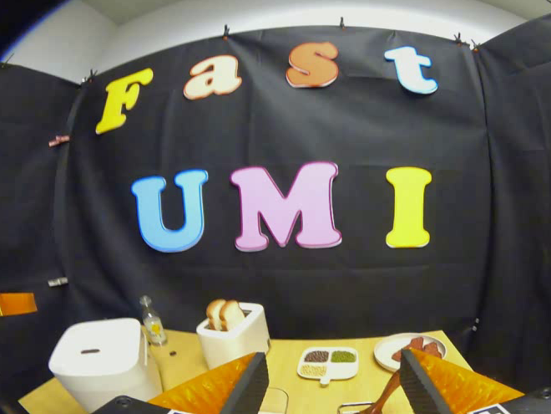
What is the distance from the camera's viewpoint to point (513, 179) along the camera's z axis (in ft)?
2.177

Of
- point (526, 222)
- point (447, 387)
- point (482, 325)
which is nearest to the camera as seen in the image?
point (447, 387)

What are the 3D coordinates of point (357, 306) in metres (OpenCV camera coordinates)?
(0.275, 0.387, 0.821)

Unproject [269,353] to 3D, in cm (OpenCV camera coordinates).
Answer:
(-3.9, 48.4, 67.9)

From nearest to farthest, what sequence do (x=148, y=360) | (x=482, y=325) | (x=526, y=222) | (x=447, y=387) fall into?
(x=447, y=387)
(x=148, y=360)
(x=526, y=222)
(x=482, y=325)

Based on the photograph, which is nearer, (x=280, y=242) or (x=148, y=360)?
(x=148, y=360)

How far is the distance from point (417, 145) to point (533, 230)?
0.543 meters

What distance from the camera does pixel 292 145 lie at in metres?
0.867

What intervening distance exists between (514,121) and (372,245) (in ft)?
2.593

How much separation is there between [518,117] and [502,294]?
2.556ft

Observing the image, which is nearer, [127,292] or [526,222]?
[526,222]

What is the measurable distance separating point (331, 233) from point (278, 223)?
0.585ft

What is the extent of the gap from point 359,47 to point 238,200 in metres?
0.835

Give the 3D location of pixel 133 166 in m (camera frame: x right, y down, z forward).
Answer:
(-0.558, -0.193, 0.920)

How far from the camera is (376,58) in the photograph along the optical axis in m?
0.850

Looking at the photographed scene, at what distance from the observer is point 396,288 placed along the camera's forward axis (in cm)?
80.6

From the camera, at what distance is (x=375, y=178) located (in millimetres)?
833

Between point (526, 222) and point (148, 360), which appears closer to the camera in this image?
point (148, 360)

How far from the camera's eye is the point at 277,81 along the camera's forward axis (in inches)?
34.67

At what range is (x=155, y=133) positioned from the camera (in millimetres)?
909

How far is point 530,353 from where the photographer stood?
17.15 inches

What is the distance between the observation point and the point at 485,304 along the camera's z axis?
0.725 m

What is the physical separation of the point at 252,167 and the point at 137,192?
18.44 inches
